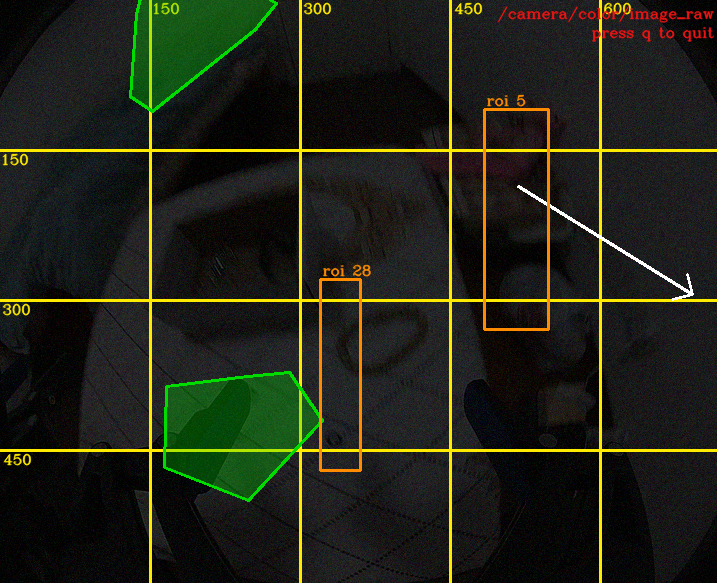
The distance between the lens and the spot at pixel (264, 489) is 20.4 cm.
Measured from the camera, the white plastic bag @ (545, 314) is 50.5 cm away.
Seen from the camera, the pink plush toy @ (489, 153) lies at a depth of 68.8 cm.
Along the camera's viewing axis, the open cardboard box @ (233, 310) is 24.7 cm out.
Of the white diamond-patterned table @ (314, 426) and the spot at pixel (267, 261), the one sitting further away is the spot at pixel (267, 261).
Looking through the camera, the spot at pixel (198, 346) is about 27.7 cm away.
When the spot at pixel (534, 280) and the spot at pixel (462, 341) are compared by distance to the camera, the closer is the spot at pixel (462, 341).
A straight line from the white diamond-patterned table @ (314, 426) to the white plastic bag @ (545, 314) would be 53.5 cm long.
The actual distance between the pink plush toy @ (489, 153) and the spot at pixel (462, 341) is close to 73.5 cm.
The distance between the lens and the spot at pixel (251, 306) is 24.5 cm.
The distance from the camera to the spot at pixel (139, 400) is 25.2 cm.
